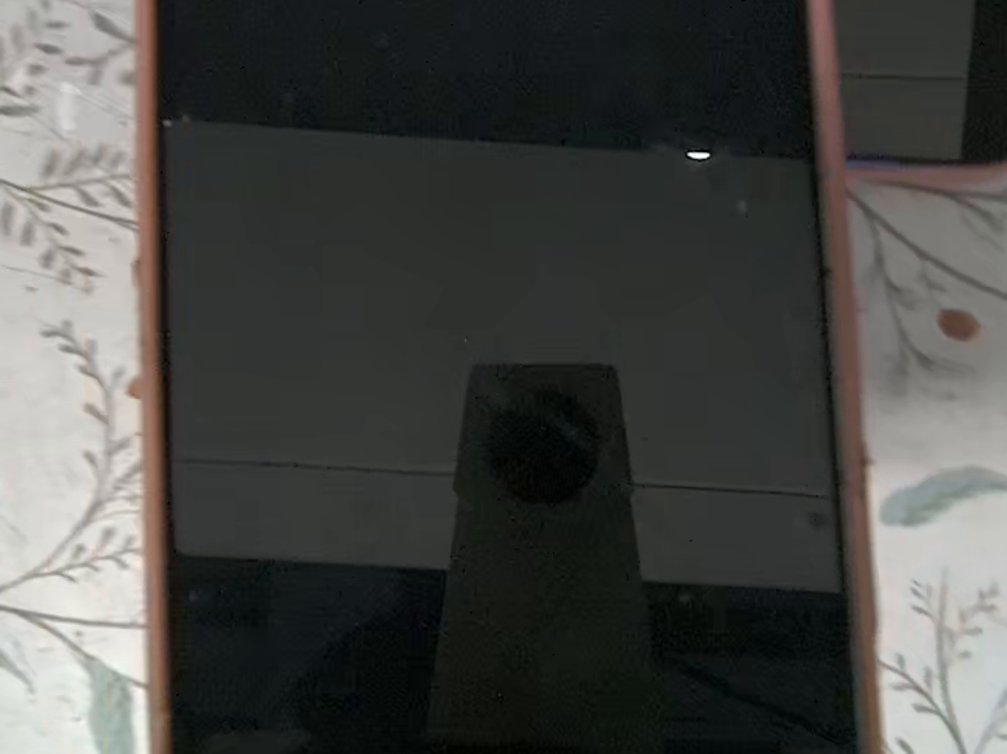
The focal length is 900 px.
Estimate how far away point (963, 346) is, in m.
0.186
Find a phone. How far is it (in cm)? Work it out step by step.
Position in the image: (609, 12)
Edges: (148, 507), (860, 490)
Size in pixels = √((860 − 148)² + (507 − 490)²) = 712 px
Actual size ≈ 7.8 cm
Depth = focal length × actual size ÷ size in pixels = 900 × 7.8 ÷ 712 = 9.9 cm
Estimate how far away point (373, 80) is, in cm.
9.7
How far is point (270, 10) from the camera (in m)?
0.097
